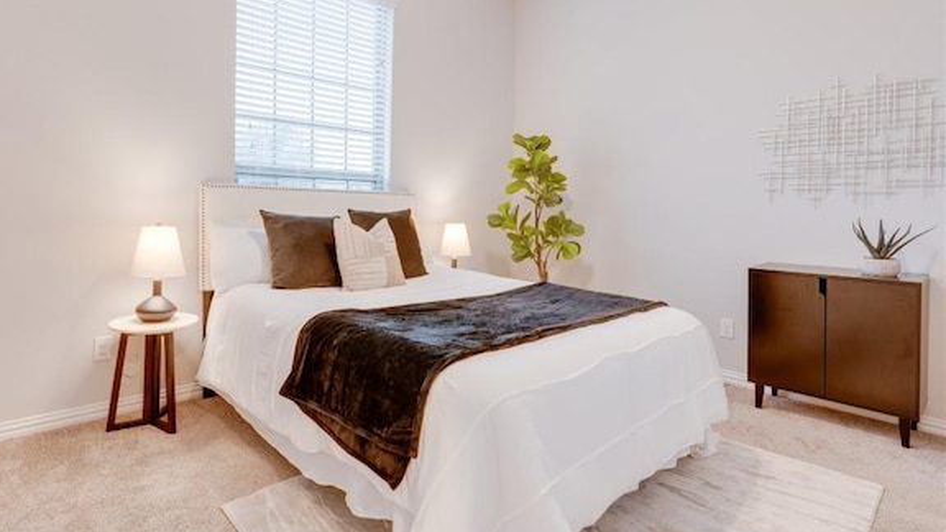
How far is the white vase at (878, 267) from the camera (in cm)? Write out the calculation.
Edges: (860, 266), (900, 267)
Physical span: about 19.7 cm
Apparent span = sqrt((900 - 860)^2 + (267 - 266)^2) = 40 px
Focal length: about 510 px
Distance from the camera = focal length * physical span / apparent span = 510 * 19.7 / 40 = 251.2 cm
